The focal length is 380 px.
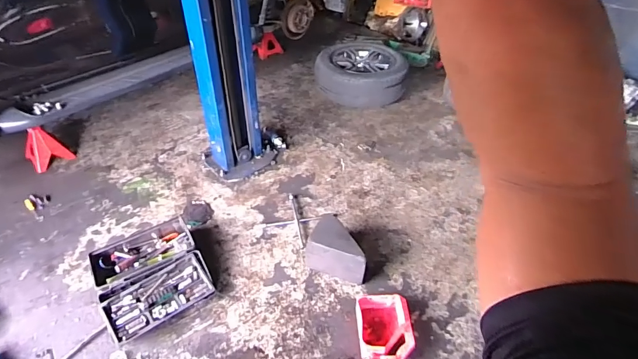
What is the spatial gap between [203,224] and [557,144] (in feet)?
6.351

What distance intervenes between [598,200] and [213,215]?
6.491 feet

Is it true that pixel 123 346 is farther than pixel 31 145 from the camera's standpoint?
No

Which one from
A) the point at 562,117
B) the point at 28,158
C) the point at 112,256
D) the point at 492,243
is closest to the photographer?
the point at 562,117

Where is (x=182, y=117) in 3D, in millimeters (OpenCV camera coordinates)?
(-1006, -457, 2768)

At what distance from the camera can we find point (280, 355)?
1518 millimetres

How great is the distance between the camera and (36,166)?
2310 millimetres

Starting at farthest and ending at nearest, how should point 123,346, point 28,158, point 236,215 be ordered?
1. point 28,158
2. point 236,215
3. point 123,346

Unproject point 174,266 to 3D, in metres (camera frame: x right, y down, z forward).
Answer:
(-0.653, 0.395, 1.713)

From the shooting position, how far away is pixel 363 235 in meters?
1.927

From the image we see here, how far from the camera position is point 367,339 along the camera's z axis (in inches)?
60.65

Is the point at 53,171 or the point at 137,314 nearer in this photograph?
the point at 137,314

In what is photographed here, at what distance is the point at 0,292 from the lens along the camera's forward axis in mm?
1660

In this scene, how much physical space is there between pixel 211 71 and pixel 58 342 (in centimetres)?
138.5

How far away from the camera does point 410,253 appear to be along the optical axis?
1.860 m

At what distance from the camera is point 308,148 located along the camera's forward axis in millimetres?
2534

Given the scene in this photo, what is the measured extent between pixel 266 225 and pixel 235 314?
1.737 feet

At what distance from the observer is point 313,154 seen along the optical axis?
8.188 feet

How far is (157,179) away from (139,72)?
718 mm

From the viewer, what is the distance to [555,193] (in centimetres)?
25.5

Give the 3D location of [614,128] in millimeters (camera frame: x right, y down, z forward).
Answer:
(187, -32, 246)

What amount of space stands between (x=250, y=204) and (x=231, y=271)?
1.469 feet

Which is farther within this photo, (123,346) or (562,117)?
(123,346)
